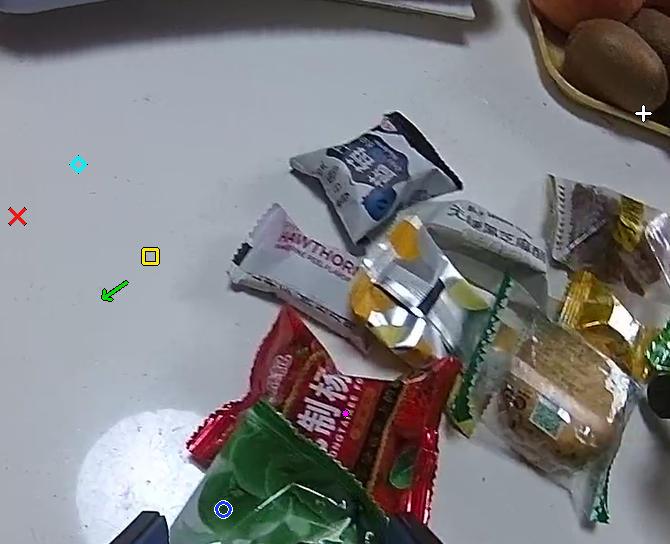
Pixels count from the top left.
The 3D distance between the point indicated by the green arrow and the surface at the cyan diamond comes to 7.1 cm.
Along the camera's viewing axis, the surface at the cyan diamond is 26.0 cm out.
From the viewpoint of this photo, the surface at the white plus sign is 33.0 cm away.
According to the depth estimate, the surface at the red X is 24.2 cm from the camera.
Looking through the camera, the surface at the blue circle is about 17.4 cm away.
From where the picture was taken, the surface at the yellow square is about 24.3 cm away.
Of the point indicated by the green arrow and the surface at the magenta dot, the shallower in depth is the surface at the magenta dot.
